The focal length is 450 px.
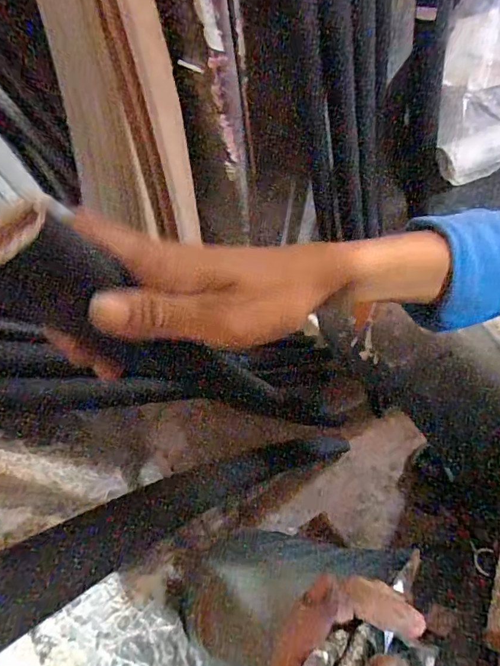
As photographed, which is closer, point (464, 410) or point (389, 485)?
point (464, 410)

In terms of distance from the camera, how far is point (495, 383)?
47.0cm

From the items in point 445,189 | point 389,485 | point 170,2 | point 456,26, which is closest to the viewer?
point 170,2

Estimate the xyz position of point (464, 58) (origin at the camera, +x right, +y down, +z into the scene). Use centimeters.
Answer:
(24.3, -31.0, 47.1)

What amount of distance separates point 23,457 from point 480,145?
0.526 m

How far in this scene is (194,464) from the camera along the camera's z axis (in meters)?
0.510

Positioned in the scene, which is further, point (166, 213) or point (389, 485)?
point (389, 485)

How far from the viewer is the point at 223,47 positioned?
41.7cm

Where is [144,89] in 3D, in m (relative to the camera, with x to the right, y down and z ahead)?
(-0.116, -0.276, 0.491)

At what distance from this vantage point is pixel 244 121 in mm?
507

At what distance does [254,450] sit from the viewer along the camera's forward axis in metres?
0.525

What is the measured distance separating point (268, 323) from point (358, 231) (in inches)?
18.29

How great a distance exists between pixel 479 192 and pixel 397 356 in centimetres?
25.7

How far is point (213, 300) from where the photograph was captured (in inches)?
7.94

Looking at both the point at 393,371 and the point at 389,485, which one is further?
the point at 389,485

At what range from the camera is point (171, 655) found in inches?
15.37

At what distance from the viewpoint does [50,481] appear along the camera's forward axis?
355 millimetres

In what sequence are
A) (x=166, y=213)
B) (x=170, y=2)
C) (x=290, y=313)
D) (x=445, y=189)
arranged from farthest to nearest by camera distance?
(x=166, y=213), (x=445, y=189), (x=170, y=2), (x=290, y=313)

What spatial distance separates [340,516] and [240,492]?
0.312 m

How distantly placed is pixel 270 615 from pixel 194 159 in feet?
1.685

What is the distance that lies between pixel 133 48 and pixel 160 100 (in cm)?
6.4

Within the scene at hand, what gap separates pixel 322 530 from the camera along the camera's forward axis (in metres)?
0.687

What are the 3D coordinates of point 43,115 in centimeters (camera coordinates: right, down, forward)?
(-33.9, -36.5, 73.6)
